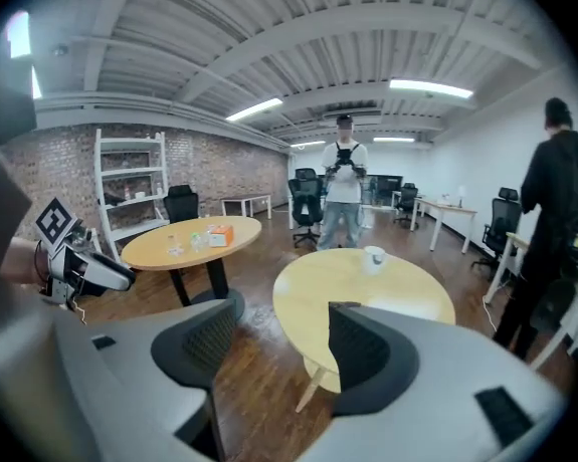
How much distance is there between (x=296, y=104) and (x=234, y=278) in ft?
11.234

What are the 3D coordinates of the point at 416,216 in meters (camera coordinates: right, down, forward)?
(4.241, -0.456, 4.215)

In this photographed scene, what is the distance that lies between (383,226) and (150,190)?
196.54 inches

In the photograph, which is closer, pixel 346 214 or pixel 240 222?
pixel 240 222

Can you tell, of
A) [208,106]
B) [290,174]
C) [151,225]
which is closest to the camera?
[151,225]

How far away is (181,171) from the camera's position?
2.594 meters

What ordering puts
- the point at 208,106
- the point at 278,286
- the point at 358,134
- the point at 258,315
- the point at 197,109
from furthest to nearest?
the point at 358,134
the point at 208,106
the point at 197,109
the point at 258,315
the point at 278,286

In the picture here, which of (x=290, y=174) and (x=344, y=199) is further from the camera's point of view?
(x=290, y=174)

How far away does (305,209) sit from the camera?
7.244 ft

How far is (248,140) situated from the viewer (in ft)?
13.689

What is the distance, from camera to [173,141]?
7.475 ft

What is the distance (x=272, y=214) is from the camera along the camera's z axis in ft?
16.328

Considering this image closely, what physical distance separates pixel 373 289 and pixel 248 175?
4.752 m

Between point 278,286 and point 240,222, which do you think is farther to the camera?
point 240,222

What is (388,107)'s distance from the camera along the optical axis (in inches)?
106.63

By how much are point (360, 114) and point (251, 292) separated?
13.626ft

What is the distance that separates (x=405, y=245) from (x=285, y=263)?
211.6cm

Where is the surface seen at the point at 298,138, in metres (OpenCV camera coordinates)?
(0.391, -3.731, 5.506)

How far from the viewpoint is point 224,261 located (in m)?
2.051

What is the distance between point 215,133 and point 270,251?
319.8 centimetres

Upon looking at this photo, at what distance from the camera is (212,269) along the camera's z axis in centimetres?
89.3

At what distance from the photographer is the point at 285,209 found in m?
5.751

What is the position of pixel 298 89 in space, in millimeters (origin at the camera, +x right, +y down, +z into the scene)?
(215, -2830, 2366)
